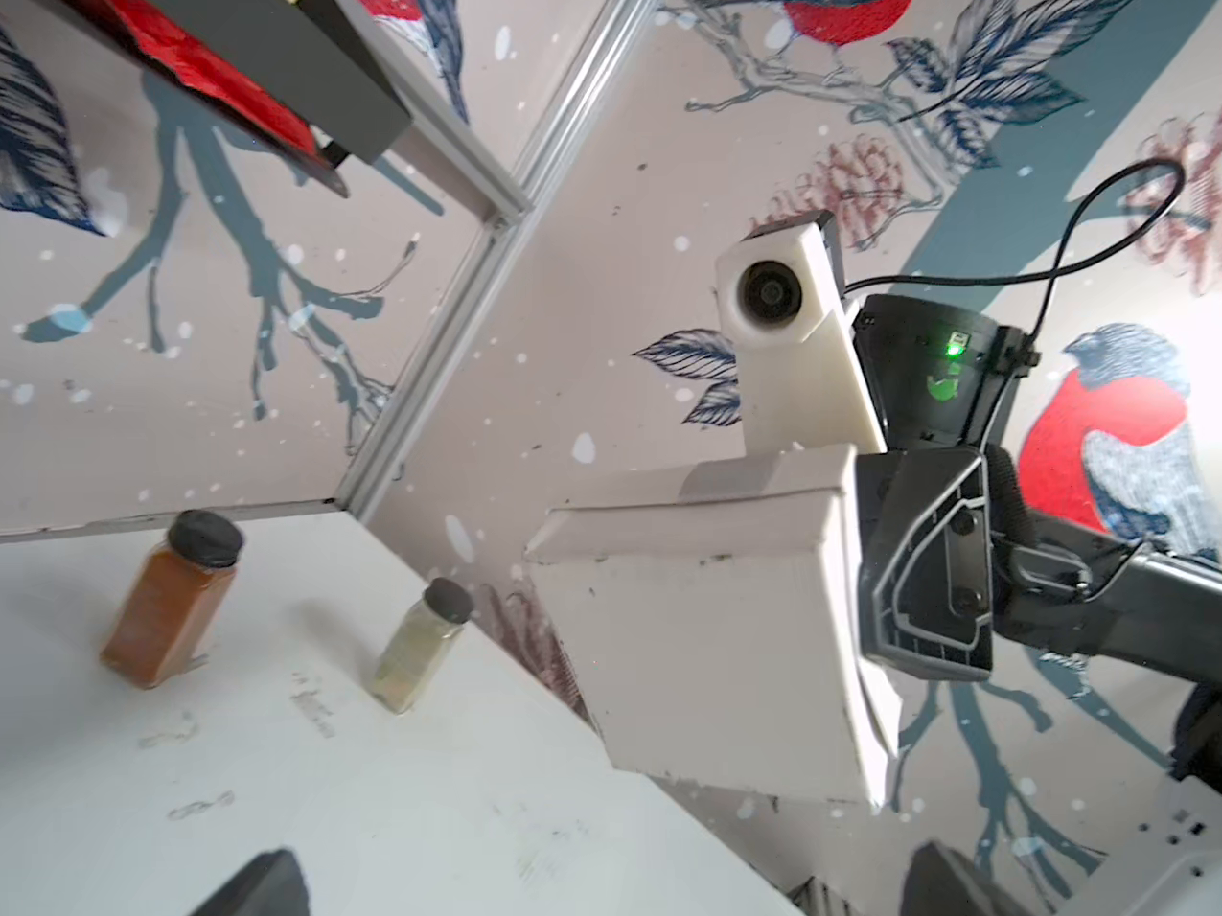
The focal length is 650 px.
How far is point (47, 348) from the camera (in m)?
0.45
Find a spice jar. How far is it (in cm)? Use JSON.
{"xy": [187, 574], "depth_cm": 40.3}
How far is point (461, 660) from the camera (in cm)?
69.4
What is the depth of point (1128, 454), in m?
0.66
